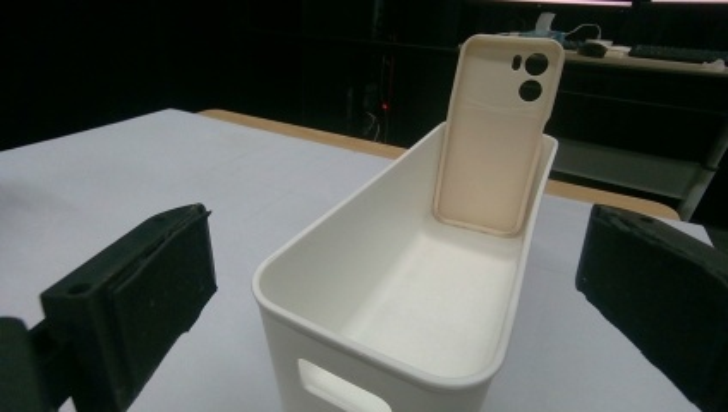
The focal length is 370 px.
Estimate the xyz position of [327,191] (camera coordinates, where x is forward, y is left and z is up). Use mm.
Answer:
(422, 40, 16)

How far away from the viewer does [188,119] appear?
2.094ft

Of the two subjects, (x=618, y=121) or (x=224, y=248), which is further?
(x=618, y=121)

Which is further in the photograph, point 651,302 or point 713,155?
point 713,155

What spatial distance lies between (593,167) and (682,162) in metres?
0.299

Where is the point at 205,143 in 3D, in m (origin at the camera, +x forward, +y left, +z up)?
(0.539, 0.228, 0.091)

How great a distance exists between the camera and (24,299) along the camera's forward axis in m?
0.261

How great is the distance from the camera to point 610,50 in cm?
129.5

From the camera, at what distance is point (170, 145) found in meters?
0.530

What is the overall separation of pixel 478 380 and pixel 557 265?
0.249 m

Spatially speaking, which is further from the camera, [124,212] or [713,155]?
[713,155]

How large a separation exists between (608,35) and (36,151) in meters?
1.874

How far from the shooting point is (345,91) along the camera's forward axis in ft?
5.843

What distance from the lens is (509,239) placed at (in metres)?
0.350

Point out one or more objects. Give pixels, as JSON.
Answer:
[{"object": "handle cut-out", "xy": [332, 387]}]

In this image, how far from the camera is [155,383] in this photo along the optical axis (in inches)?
8.21

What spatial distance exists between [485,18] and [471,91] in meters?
1.527

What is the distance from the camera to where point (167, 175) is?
44.2cm
